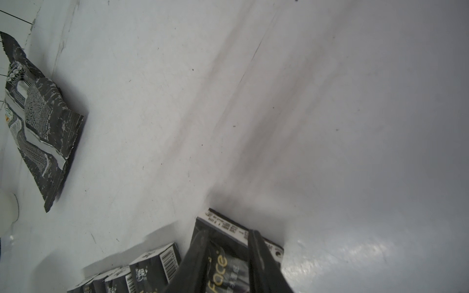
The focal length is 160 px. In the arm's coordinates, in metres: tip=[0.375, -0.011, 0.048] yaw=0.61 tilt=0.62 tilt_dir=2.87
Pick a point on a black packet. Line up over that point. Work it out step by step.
Black packet: pixel (154, 269)
Where the gripper would land: (247, 218)
Gap right in the image: about -0.076 m
Gap up in the image: about -0.047 m
Image right, in the arm's axes = (cos(yaw), sin(yaw)) = (cos(0.61), sin(0.61)) = (0.820, 0.573)
Image up, in the arm's axes = (-sin(yaw), cos(yaw)) = (-0.573, 0.820)
Move = gap right * image right + gap up * image up = -0.076 * (0.820, 0.573) + (-0.047) * (-0.573, 0.820) = (-0.035, -0.082) m
New position = tip + move = (0.375, -0.011) + (-0.035, -0.082) = (0.340, -0.093) m
Length of the move = sqrt((-0.035)^2 + (-0.082)^2) = 0.089 m
Lined up before the move (within 0.02 m)? 0.089 >= 0.02, so no
